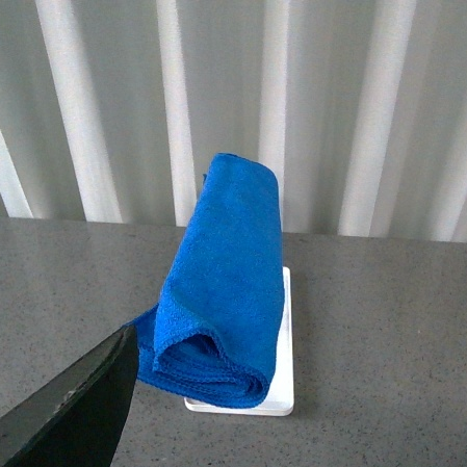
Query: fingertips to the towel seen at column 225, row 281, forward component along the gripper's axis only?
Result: around 20.1 cm
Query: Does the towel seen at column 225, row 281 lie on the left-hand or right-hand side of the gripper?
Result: left
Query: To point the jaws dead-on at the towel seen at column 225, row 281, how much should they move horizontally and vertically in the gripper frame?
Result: left: 4.1 cm, then down: 11.5 cm
